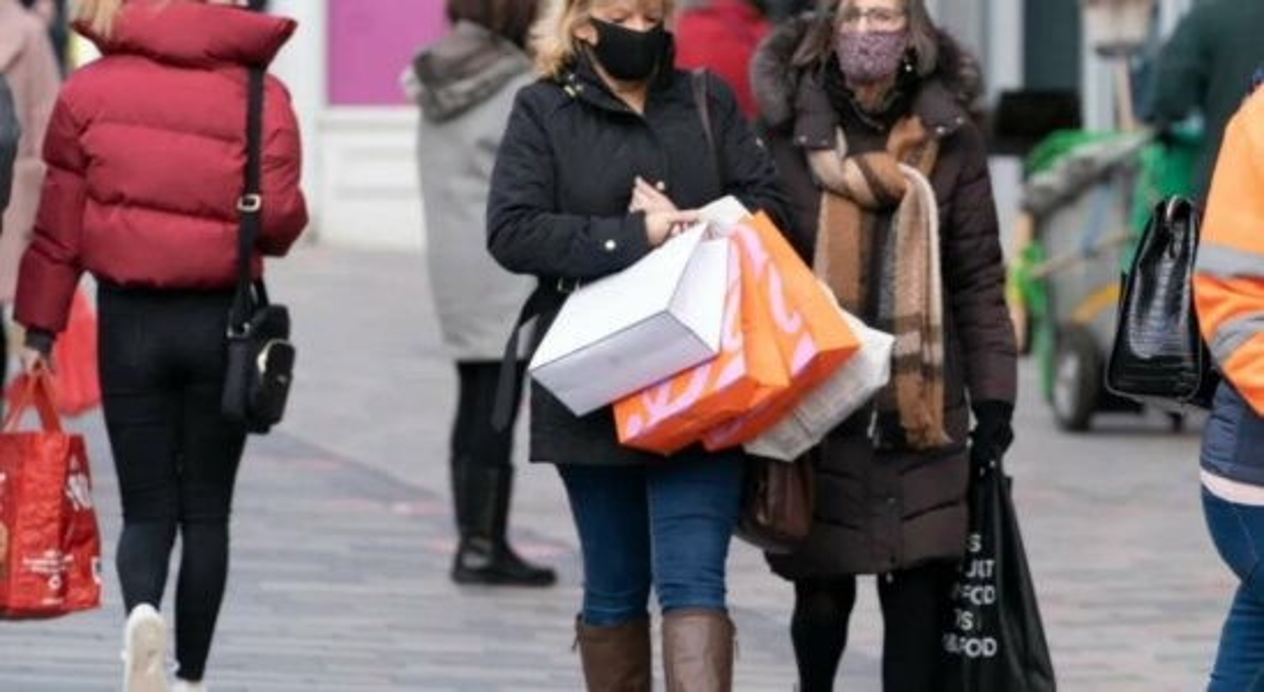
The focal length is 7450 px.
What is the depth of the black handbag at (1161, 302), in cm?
1252.3
